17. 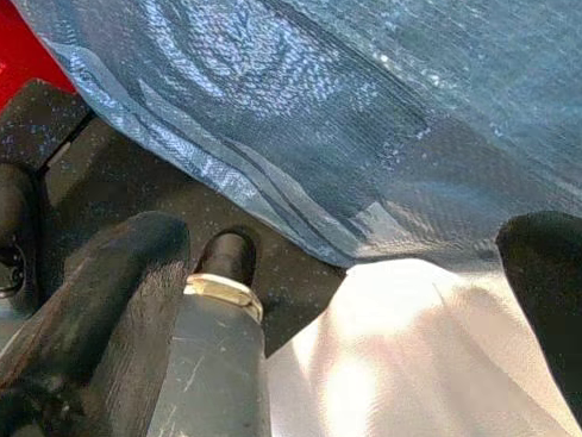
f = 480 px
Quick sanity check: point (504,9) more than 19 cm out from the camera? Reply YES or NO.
NO.
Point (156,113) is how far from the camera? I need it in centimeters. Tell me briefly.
Point (156,113) appears at a camera distance of 27.9 cm.
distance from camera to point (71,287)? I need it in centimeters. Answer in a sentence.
In this image, the depth of point (71,287) is roughly 6.6 cm.
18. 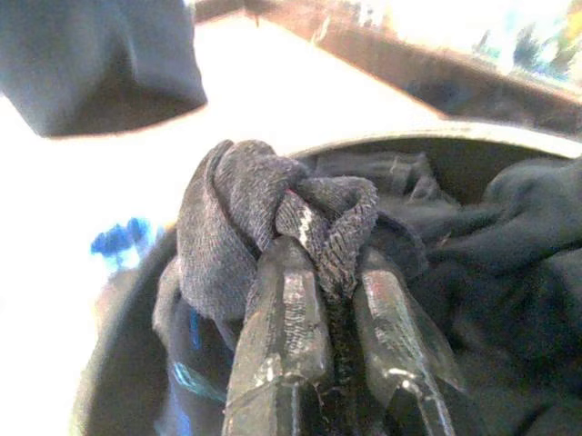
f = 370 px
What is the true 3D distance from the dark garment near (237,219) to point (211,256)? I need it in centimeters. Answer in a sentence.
In the real scene, the dark garment near (237,219) and point (211,256) are separated by 1.1 cm, point to point.
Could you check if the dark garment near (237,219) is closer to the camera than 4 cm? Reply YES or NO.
NO.
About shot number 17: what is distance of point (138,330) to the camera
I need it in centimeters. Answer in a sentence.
From where the picture was taken, point (138,330) is about 7.0 cm away.
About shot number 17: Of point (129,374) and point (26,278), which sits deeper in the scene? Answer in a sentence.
Measured from the camera, the farther of point (129,374) and point (26,278) is point (26,278).
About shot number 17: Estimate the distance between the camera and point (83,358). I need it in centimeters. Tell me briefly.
The depth of point (83,358) is 5.8 cm.
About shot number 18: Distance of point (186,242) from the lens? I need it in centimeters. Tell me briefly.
The depth of point (186,242) is 9.7 cm.
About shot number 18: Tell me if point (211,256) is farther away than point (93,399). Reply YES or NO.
NO.
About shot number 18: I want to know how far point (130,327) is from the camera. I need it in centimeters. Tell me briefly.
Looking through the camera, point (130,327) is about 17.4 cm away.
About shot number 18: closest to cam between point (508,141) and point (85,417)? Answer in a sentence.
Of the two, point (508,141) and point (85,417), the one nearest the camera is point (85,417).
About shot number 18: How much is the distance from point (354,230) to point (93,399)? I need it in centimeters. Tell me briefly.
Point (354,230) and point (93,399) are 14.0 cm apart.
